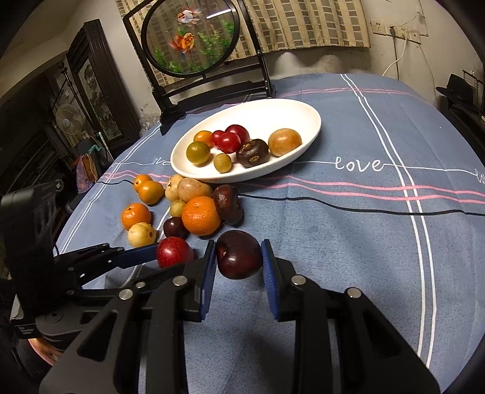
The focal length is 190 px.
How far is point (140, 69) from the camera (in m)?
1.084
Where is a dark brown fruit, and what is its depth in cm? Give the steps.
Pixel: (226, 196)
Edge pixels: (222, 185), (234, 224)
Apparent size = √((234 - 222)² + (224 - 185)²) = 41 px
True size ≈ 4.3 cm
Depth = focal length × true size / apparent size = 190 × 4.3 / 41 = 19.9 cm
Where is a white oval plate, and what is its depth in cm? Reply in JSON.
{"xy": [261, 116], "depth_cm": 34.9}
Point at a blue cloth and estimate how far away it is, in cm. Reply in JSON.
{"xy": [384, 149], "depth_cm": 19.3}
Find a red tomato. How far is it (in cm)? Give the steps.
Pixel: (229, 142)
Edge pixels: (218, 143), (240, 143)
Apparent size = 240 - 218 = 22 px
True size ≈ 3.1 cm
Depth = focal length × true size / apparent size = 190 × 3.1 / 22 = 26.8 cm
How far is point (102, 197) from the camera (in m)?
0.369
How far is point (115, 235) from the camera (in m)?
0.252
